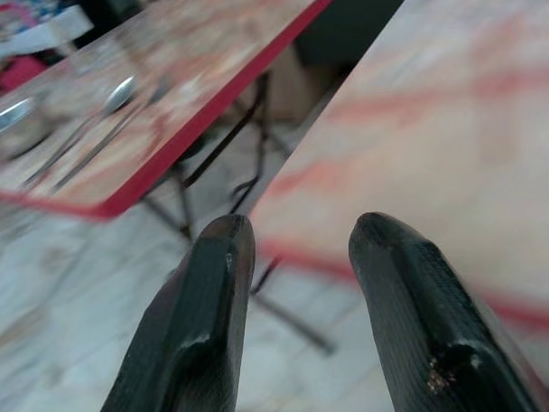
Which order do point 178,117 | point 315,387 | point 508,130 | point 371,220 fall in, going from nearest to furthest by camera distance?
point 371,220 < point 508,130 < point 178,117 < point 315,387

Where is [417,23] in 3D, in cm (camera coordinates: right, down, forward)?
(11.7, -14.9, 29.6)

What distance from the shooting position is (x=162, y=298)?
2.67 inches

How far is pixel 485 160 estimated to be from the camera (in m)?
0.160

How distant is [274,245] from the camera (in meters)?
0.172

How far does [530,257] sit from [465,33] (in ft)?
0.641

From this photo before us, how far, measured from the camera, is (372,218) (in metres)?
0.096

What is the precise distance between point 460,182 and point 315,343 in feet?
2.822

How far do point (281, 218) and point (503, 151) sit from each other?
0.346ft

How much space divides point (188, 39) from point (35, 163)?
30.6 centimetres

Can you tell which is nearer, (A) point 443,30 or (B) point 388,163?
(B) point 388,163

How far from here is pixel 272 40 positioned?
1.368ft

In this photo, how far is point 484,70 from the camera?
21.1 cm

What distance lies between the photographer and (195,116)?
0.340 m

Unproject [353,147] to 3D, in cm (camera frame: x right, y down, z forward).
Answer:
(4.4, -3.2, 20.4)

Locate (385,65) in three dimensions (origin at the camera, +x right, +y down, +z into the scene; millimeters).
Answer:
(80, -101, 262)

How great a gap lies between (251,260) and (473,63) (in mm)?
203

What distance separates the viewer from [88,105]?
489 millimetres

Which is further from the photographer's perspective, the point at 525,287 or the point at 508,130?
the point at 508,130

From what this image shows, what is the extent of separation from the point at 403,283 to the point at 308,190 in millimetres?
127

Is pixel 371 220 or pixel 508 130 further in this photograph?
pixel 508 130

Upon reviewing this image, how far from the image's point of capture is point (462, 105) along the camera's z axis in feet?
0.640

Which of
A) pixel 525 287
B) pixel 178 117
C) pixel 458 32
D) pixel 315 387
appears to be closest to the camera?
pixel 525 287
